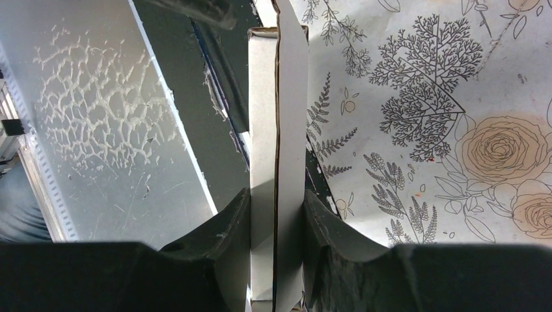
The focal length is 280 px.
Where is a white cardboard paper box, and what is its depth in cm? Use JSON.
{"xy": [278, 43], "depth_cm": 10.4}
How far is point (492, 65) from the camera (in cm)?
15.1
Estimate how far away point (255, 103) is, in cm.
12.2
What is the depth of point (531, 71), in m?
0.144
